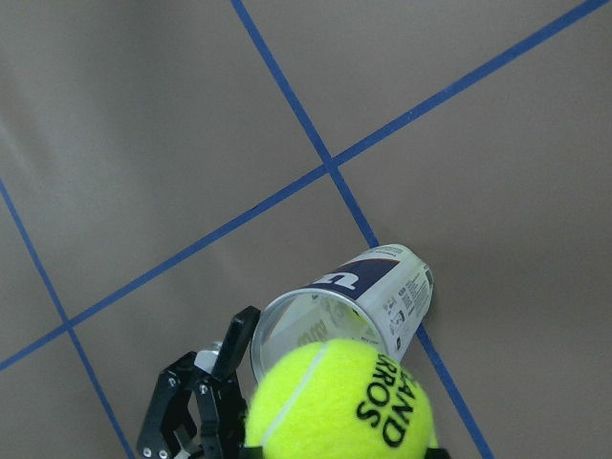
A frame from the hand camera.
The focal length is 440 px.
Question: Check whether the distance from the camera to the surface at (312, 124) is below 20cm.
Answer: nope

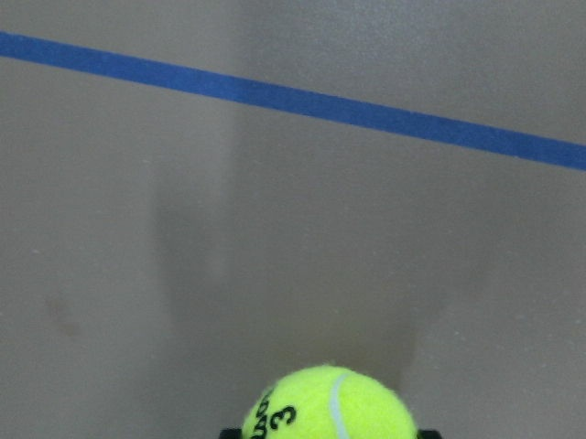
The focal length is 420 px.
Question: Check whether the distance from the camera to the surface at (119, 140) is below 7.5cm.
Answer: nope

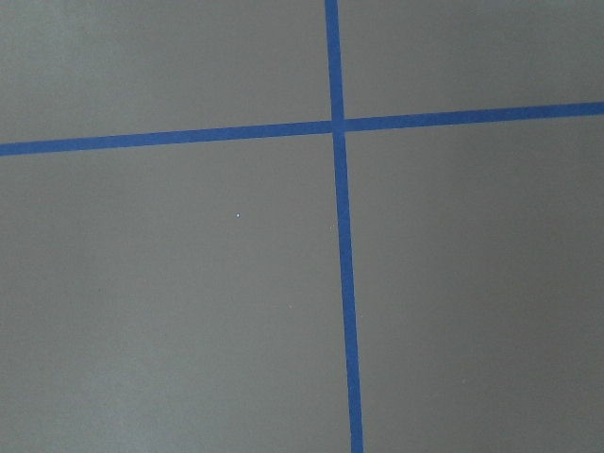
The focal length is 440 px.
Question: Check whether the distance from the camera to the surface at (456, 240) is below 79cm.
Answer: yep

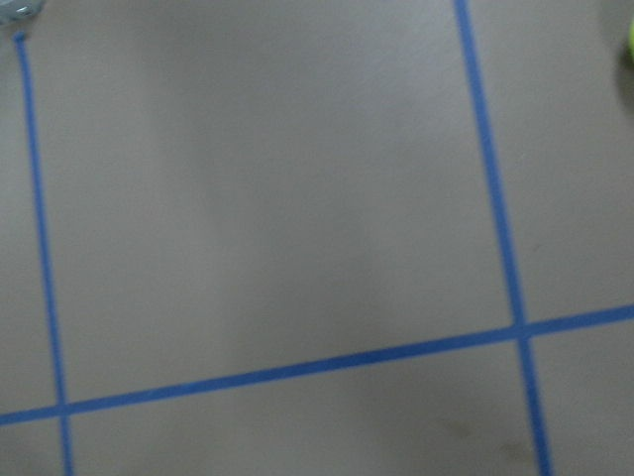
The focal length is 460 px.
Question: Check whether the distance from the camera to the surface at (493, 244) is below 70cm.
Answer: yep

